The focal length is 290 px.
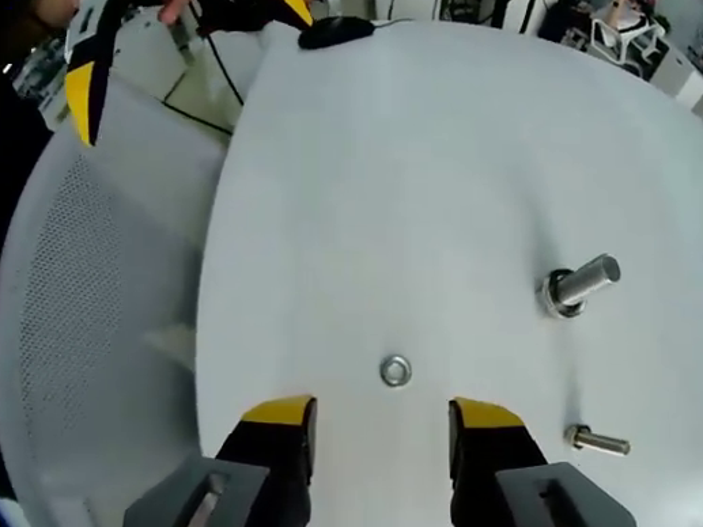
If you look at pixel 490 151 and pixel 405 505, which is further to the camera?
pixel 490 151

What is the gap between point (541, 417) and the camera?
14.0cm

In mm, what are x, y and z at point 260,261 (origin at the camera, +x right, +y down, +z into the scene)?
(-66, -2, 203)

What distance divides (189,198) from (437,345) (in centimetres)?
24.0

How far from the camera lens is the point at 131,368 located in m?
0.170

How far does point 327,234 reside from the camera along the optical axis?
0.204 meters

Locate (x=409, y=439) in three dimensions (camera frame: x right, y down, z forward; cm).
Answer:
(3.4, 10.6, 14.9)

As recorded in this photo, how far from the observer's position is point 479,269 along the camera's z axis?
0.597ft

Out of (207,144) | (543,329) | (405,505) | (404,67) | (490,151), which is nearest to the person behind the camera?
(405,505)

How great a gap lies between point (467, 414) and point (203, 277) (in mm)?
202

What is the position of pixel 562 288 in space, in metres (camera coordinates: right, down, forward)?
(0.131, 0.014, 0.146)

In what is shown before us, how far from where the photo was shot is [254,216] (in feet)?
0.714

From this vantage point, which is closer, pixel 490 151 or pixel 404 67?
pixel 490 151

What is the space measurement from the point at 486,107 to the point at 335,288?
0.234 meters

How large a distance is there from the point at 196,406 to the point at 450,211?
23.7 cm

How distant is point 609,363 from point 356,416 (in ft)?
0.633

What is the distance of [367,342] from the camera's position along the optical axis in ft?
0.569

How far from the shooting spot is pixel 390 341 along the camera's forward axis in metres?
0.172

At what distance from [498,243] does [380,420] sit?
0.144 m

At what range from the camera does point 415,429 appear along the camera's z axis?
15.0 centimetres

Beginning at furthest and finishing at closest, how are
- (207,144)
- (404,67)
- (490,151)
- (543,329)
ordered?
1. (404,67)
2. (207,144)
3. (490,151)
4. (543,329)

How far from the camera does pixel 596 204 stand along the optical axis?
190 millimetres

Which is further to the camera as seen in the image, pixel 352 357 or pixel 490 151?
pixel 490 151
